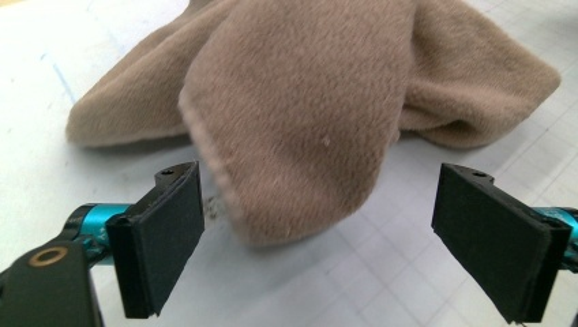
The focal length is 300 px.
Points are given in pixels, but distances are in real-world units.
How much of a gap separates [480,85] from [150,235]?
0.194 metres

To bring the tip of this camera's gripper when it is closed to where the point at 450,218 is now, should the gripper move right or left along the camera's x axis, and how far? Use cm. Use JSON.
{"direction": "right", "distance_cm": 4.1}

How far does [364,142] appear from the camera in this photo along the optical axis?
12.9 centimetres

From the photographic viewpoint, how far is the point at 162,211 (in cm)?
7.4

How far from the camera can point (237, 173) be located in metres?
0.124

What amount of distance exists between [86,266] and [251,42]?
10.5cm

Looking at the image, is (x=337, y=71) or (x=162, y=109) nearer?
(x=337, y=71)

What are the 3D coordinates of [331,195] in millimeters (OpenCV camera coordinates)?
(20, 15, 136)

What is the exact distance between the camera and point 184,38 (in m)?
0.154

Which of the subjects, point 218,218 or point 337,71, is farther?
point 218,218

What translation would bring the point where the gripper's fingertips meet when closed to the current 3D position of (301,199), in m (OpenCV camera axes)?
(-0.004, 0.009, 0.019)

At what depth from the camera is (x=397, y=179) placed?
0.191 m

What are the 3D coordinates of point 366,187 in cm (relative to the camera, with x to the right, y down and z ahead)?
(3.5, 1.1, 13.5)

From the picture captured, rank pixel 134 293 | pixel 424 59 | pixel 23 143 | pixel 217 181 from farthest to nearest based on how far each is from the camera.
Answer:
pixel 23 143, pixel 424 59, pixel 217 181, pixel 134 293

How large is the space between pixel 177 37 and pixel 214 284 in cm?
13.1

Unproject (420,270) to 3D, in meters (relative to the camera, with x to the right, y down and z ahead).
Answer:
(0.071, 0.058, 0.159)

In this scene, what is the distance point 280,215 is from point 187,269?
0.216 ft

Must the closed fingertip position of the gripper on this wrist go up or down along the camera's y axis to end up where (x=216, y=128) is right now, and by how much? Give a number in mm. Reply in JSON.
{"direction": "up", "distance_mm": 22}

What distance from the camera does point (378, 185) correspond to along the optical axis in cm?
18.8

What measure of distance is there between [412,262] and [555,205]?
0.345 feet

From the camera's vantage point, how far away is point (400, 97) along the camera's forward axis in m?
0.131

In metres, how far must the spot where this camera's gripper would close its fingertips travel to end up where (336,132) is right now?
0.029

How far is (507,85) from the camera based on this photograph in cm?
17.6

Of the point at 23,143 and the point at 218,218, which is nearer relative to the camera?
the point at 218,218

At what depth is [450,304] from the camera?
0.149 meters

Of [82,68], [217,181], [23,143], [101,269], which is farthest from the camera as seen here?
[82,68]
